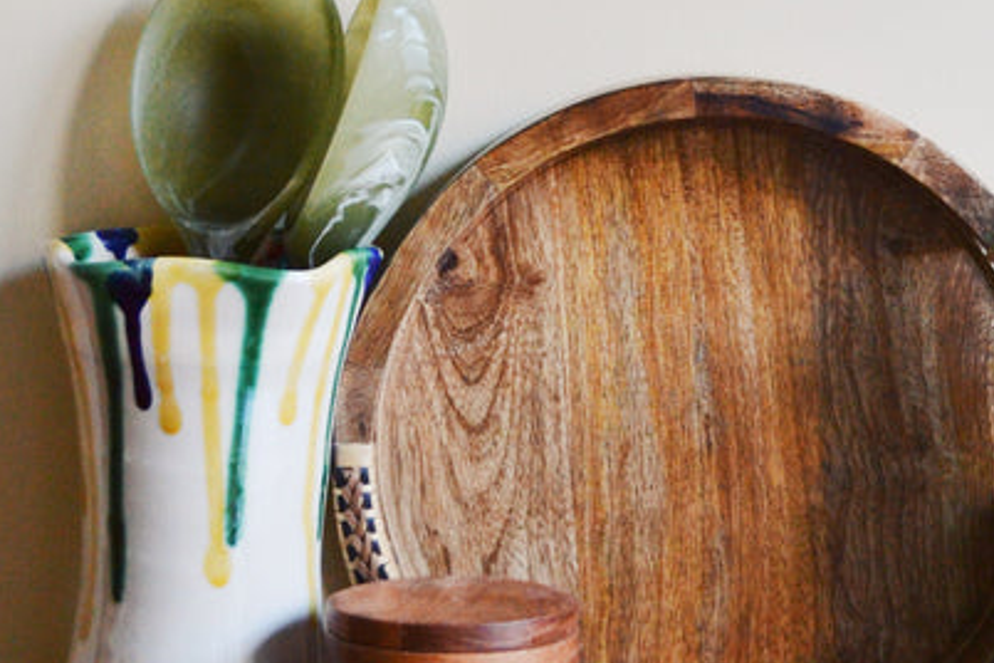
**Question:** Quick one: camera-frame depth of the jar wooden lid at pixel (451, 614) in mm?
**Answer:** 970

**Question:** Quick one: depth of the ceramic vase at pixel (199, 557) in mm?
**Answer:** 990

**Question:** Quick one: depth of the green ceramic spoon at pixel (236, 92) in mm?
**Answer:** 1051

